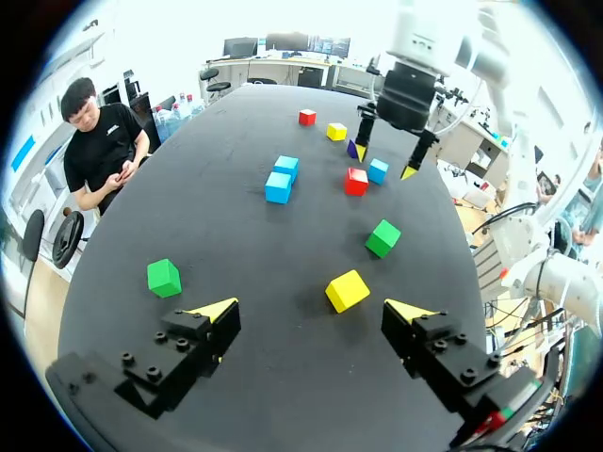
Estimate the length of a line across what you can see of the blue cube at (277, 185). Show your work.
Real span: about 4.0 cm
Edges: (275, 201), (280, 173)
Span in the image = sqrt((280 - 275)^2 + (201 - 173)^2) = 28 px
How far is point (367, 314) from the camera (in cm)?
19.7
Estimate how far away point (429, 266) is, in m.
0.243
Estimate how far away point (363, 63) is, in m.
1.780
